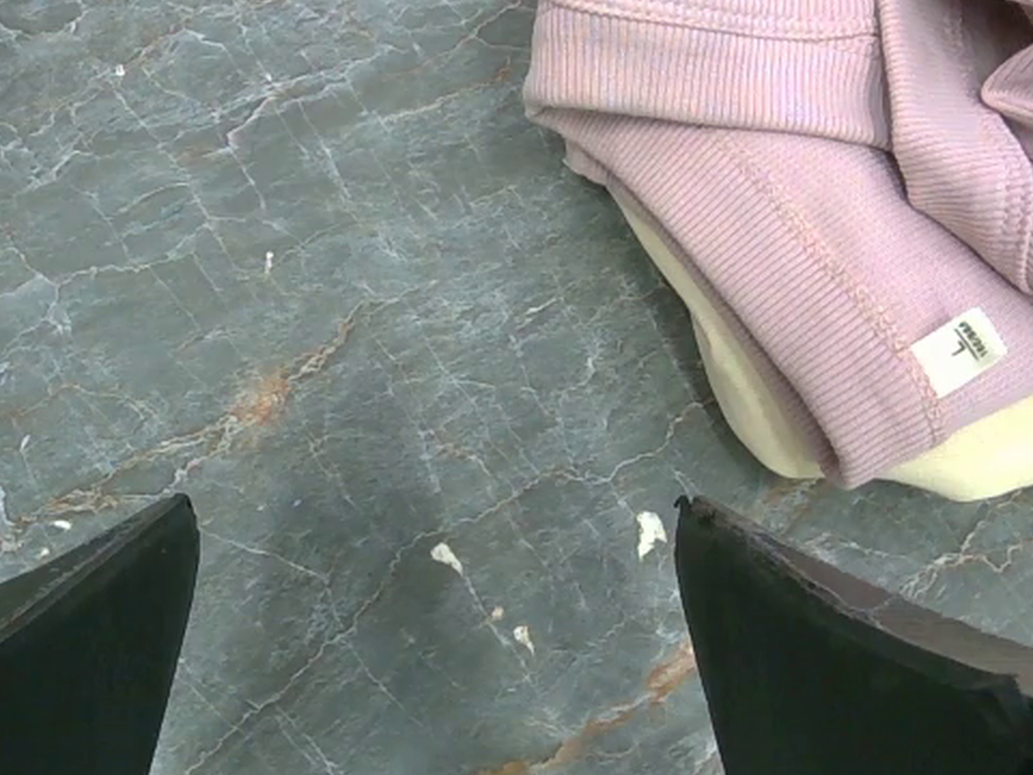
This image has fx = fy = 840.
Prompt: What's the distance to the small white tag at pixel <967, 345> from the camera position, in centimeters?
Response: about 16.6 centimeters

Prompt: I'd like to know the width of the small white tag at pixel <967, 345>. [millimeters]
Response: about 16 millimeters

